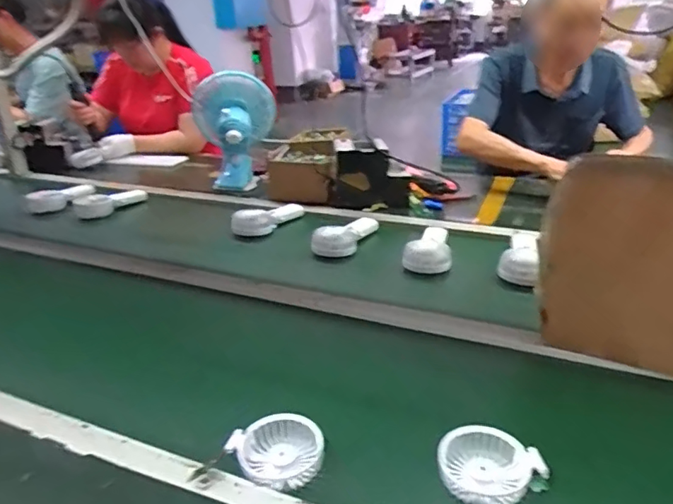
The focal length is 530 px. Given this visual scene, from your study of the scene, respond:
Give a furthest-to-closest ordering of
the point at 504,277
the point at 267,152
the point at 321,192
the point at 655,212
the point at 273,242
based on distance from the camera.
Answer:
1. the point at 267,152
2. the point at 321,192
3. the point at 273,242
4. the point at 504,277
5. the point at 655,212

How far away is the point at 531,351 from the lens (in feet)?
2.527

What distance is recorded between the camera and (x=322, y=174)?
1340mm

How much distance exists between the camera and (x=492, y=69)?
143.1 centimetres

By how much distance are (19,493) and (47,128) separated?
1.728 meters

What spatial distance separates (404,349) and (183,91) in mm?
1473

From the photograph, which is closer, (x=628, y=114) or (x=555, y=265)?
(x=555, y=265)

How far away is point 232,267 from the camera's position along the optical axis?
1.098 metres

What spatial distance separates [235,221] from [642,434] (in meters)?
0.844

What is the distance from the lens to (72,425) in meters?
0.640

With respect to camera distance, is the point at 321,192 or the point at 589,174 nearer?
the point at 589,174

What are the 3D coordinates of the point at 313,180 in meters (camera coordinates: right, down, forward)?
(-0.058, -0.182, 1.352)

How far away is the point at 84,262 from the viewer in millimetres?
1072

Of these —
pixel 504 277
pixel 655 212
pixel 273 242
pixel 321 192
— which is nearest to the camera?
pixel 655 212

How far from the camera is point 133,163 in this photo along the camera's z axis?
73.21 inches

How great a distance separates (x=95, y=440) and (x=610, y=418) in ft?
2.160

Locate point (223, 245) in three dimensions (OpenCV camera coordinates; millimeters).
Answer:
(-240, -14, 1136)

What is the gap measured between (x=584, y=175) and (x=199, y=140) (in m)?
1.540

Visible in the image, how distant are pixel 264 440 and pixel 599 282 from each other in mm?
442

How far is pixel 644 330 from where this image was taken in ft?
2.101

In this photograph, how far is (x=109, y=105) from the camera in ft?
6.391

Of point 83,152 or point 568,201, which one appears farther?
point 83,152

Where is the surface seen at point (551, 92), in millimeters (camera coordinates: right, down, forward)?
(592, -440, 1468)
